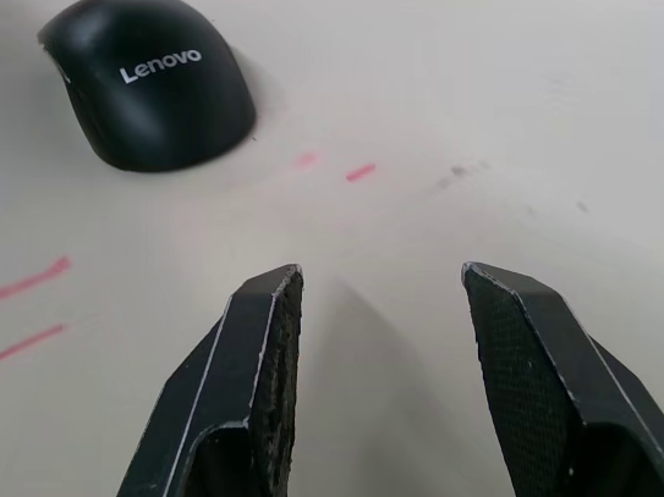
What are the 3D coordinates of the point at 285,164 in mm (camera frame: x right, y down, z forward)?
(-16, -29, 166)

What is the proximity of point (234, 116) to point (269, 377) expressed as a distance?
13.1 cm

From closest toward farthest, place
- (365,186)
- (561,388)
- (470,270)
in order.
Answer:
(561,388) → (470,270) → (365,186)

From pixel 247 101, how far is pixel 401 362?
0.122 m

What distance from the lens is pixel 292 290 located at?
89 millimetres

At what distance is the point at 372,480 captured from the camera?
0.087 metres

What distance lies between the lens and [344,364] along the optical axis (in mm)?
109

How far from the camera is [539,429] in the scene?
65 millimetres

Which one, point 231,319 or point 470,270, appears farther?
point 470,270

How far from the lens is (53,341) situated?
0.121m

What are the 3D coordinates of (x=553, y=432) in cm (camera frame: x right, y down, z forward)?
(2.9, 2.4, 6.2)

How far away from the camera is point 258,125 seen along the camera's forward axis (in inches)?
7.38

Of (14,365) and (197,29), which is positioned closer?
(14,365)

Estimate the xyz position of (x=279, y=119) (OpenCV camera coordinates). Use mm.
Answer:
(-20, -51, 189)

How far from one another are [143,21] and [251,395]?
158 mm

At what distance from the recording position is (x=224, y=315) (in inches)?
2.81

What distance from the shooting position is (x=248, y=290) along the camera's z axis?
0.077 meters

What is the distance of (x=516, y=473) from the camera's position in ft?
0.237

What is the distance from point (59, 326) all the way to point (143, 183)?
6.3 cm

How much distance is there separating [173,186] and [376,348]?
0.317ft

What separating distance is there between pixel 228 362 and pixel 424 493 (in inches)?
1.81

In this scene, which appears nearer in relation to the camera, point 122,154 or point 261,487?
point 261,487

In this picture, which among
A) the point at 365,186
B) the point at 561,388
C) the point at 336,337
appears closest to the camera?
the point at 561,388
